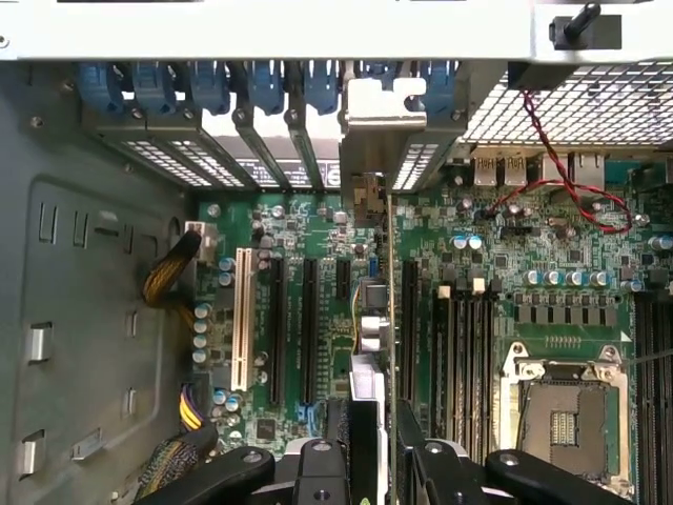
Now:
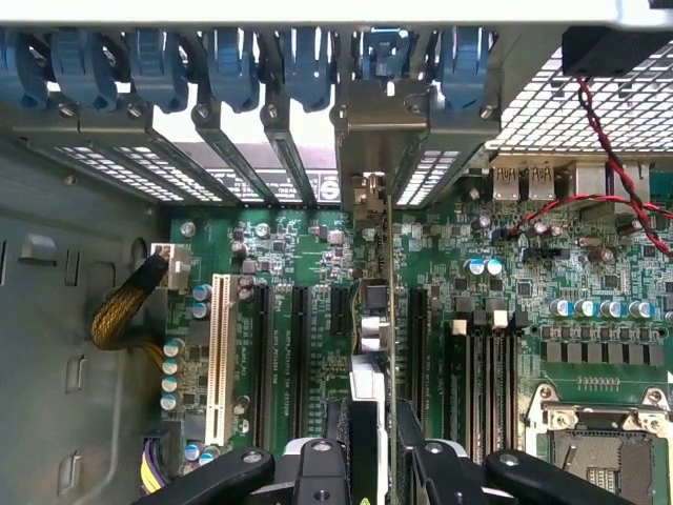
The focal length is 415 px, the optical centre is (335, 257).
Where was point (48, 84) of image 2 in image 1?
[124, 94]
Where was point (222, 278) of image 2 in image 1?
[244, 251]
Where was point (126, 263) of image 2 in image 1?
[165, 238]
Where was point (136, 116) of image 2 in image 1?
[189, 117]
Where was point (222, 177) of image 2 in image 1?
[245, 166]
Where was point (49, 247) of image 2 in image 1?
[114, 221]
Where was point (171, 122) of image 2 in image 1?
[214, 122]
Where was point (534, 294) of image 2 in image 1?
[510, 266]
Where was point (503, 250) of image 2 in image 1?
[483, 229]
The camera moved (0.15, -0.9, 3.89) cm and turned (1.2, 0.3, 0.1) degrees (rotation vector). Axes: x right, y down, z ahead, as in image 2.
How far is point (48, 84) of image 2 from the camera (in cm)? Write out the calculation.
In image 1: (124, 94)
Lens distortion: small
Without the rotation = (124, 94) rotated by (-1.2, -0.3, -0.1) degrees = (123, 104)
Disparity in x = 123 - 48 = 75 px
Pixels from centre = 123 - 335 = -212 px
Depth = (focal length * move right - pixels from centre * move ahead) / disparity = (415 * 0.15 - (-212) * 3.89) / 75 = (62.25 - (-824.68)) / 75 = 886.93 / 75 = 11.8 cm
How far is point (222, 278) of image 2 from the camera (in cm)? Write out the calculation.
In image 1: (244, 251)
Lens distortion: small
Without the rotation = (244, 251) rotated by (-1.2, -0.3, -0.1) degrees = (242, 260)
Disparity in x = 242 - 222 = 20 px
Pixels from centre = 242 - 335 = -93 px
Depth = (focal length * move right - pixels from centre * move ahead) / disparity = (415 * 0.15 - (-93) * 3.89) / 20 = (62.25 - (-361.77)) / 20 = 424.02 / 20 = 21.2 cm
